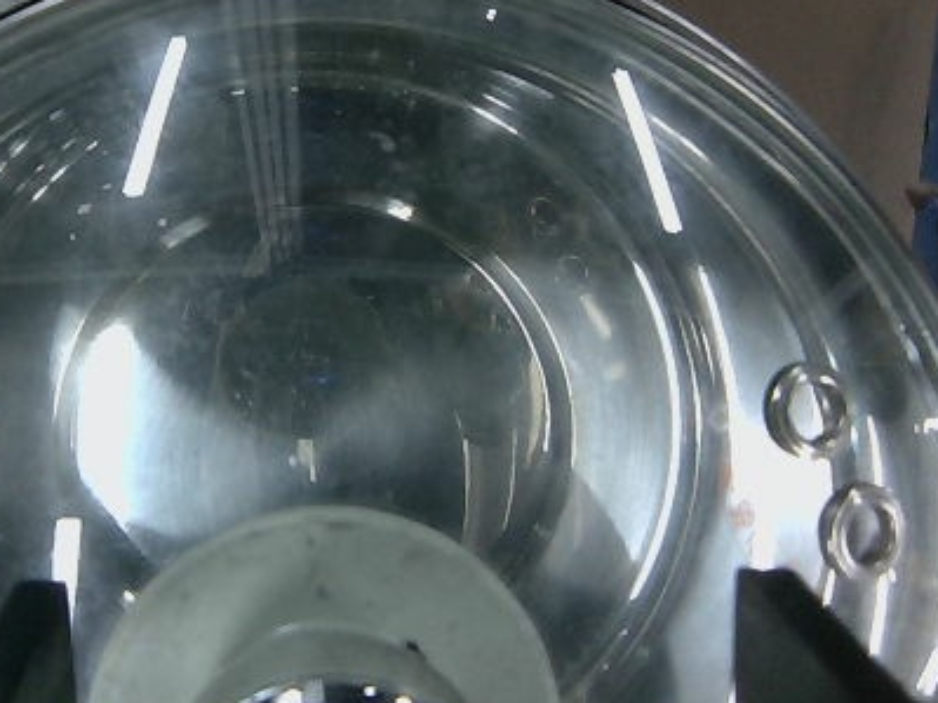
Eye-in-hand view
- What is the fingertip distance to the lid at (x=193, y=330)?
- That's about 99 millimetres.
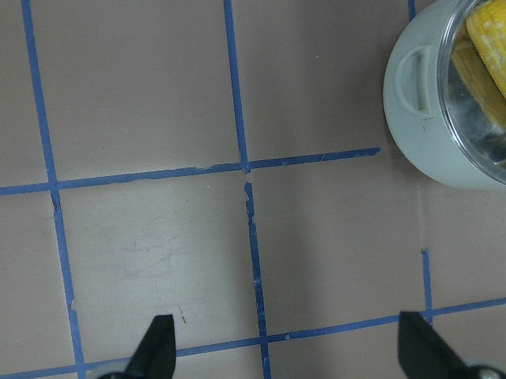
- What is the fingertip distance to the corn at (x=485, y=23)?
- That's about 426 millimetres.
